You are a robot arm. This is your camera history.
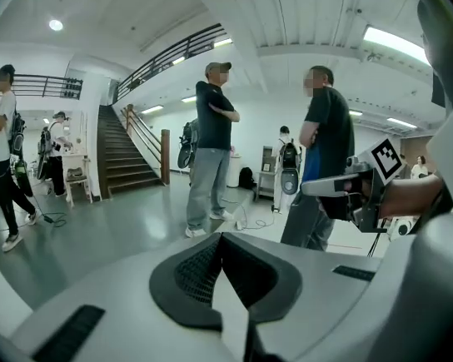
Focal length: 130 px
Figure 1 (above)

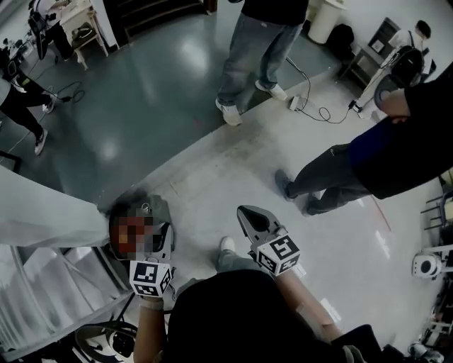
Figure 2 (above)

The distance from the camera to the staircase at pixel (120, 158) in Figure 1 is 7.6 ft.
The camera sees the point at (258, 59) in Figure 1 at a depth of 5.0 ft.
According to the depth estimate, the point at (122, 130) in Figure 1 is 10.0 ft from the camera.
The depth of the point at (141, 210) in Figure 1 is 4.8 ft.
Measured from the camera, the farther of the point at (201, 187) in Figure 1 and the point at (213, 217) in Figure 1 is the point at (213, 217) in Figure 1.
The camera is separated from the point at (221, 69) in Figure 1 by 3.0 ft.
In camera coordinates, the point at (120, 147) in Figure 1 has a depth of 8.4 ft.
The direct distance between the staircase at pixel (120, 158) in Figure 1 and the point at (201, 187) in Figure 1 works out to 8.6 ft.
